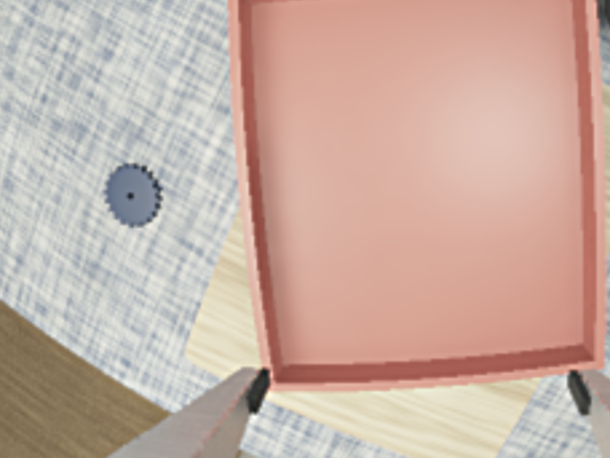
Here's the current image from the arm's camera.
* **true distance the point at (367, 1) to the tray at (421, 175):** 132 mm
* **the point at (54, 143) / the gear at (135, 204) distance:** 94 mm
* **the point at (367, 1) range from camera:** 391 mm
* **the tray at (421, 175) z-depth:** 411 mm
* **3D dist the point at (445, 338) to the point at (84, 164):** 320 mm
